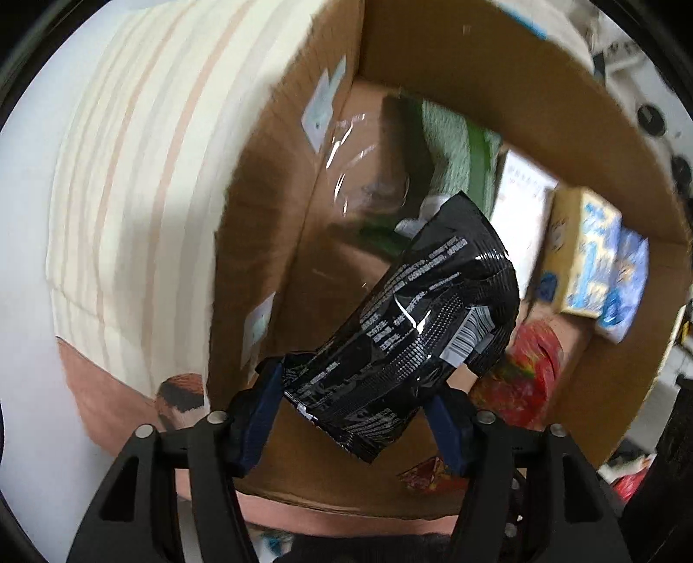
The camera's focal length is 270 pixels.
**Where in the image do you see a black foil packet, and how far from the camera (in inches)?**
<416, 312>, 3 in

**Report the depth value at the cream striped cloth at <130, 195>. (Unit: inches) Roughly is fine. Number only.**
6

